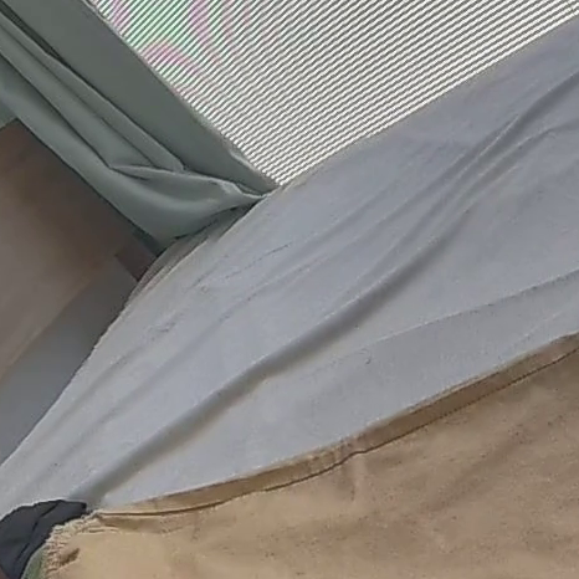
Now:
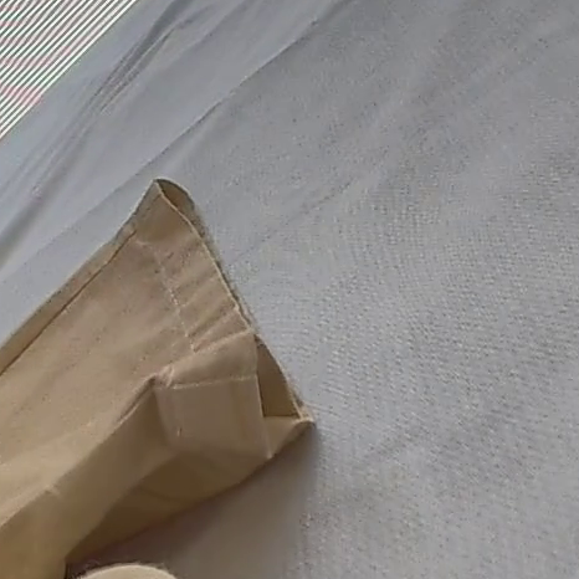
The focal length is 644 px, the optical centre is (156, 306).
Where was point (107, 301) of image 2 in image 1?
[562, 393]
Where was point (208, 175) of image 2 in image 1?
out of view
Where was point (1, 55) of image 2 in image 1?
[322, 91]
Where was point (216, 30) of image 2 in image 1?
out of view
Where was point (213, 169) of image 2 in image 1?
out of view
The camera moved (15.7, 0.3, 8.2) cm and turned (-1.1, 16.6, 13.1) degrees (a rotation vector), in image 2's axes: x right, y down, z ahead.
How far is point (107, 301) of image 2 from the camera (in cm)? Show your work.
Match in image 1: (562, 393)
Lens distortion: too large to triangulate
Depth ~ 30.3 cm
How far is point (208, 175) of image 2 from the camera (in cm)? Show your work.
Match in image 1: out of view, so can't triangulate
Depth ~ 32.2 cm
